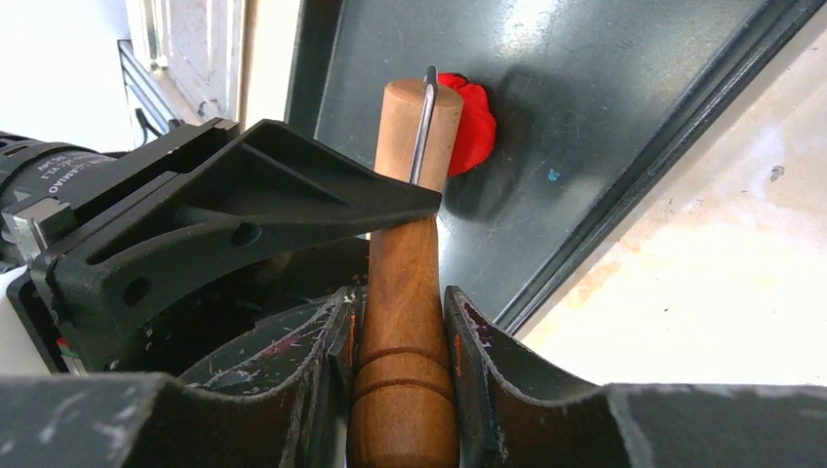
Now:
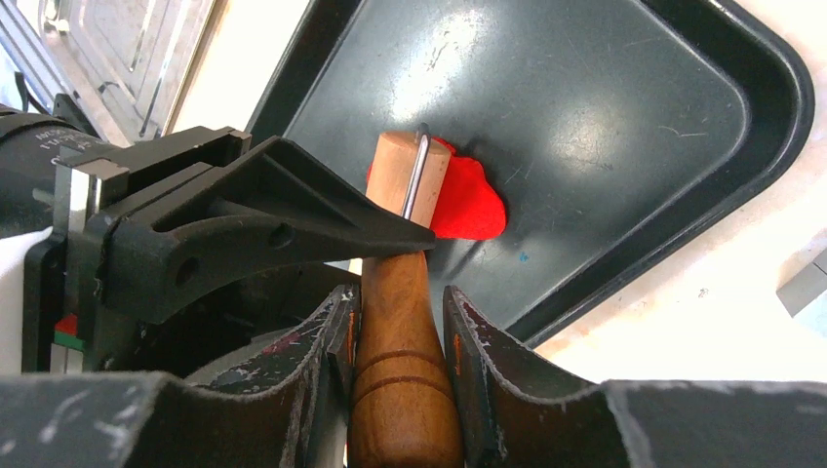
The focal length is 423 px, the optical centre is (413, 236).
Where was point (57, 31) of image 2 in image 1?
[159, 67]
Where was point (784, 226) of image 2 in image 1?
out of view
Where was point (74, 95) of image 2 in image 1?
[180, 118]
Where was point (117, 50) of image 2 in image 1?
[197, 69]
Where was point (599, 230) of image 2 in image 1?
[630, 124]
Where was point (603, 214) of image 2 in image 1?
[631, 104]
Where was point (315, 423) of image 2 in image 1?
on the gripper
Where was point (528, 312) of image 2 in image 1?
[570, 236]
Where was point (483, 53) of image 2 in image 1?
out of view
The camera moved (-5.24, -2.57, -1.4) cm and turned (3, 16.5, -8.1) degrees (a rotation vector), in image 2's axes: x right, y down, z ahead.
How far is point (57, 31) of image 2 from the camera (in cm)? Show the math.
Same point in image 1: (159, 67)
Lens distortion: small
Corrected for the turn = (159, 67) rotated by (-3, -16.5, 8.1) degrees = (-2, 3)
Parallax in x = -2 - 57 = -59 px
Pixels from centre = -2 - 413 = -415 px
Depth = (focal length * move right - pixels from centre * move ahead) / parallax = (423 * (-5.24) - (-415) * (-1.4)) / (-59) = (-2216.52 - 581) / (-59) = -2797.52 / (-59) = 47.4 cm
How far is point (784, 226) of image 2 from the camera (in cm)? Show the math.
Same point in image 1: out of view, so can't triangulate
Estimated depth ~ 17.9 cm
